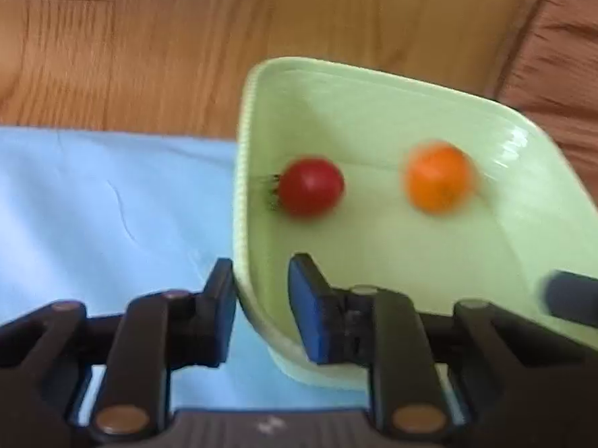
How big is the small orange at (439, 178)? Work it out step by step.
Real size ~ 3.4 cm
Opposite edges: (439, 142), (439, 212)
Apparent size = 212 - 142 = 70 px
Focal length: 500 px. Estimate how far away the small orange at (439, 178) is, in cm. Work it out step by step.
Distance = focal length * real size / apparent size = 500 * 3.4 / 70 = 24.3 cm
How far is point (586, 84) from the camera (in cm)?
31.2
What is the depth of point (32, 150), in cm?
23.4
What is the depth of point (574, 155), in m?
0.327
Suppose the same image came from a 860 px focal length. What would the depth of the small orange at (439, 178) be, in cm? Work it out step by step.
Distance = focal length * real size / apparent size = 860 * 3.4 / 70 = 41.8 cm
